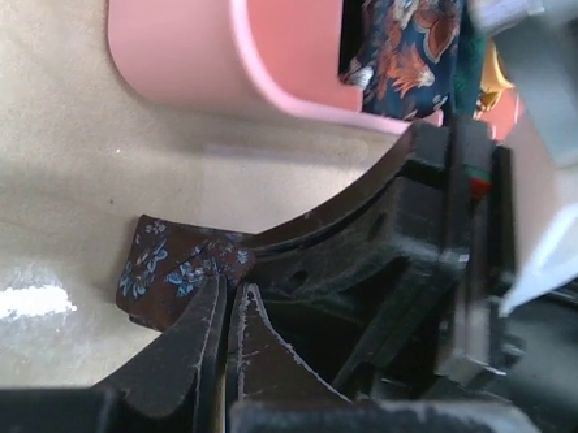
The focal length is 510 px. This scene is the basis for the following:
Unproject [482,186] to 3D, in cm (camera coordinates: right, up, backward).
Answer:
(4.8, 0.8, -13.0)

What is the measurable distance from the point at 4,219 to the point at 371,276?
0.123m

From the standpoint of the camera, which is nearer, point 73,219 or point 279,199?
point 73,219

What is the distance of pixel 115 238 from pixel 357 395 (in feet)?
0.357

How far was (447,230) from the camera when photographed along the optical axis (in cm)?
11.4

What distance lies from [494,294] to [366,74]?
3.58 inches

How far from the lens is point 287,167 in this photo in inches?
10.43

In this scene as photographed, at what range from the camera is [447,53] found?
207 millimetres

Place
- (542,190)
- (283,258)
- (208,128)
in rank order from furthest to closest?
(208,128) > (283,258) > (542,190)

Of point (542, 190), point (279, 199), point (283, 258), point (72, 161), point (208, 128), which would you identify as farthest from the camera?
point (279, 199)

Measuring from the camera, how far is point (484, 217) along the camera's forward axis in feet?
0.418

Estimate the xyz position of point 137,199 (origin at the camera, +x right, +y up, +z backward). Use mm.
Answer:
(-61, 7, -201)

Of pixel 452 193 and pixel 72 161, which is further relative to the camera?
pixel 72 161

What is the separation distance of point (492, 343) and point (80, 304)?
146 mm

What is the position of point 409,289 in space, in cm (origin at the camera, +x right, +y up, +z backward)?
(2.7, -1.6, -11.7)

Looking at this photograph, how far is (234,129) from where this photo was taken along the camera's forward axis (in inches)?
9.26

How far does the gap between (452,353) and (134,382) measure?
63mm

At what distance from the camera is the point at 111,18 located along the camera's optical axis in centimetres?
17.6

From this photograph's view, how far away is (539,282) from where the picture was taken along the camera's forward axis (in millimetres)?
109

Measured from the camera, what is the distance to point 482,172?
132 mm

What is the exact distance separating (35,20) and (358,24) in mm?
110

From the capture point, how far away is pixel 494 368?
102 mm

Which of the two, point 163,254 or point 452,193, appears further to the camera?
point 163,254
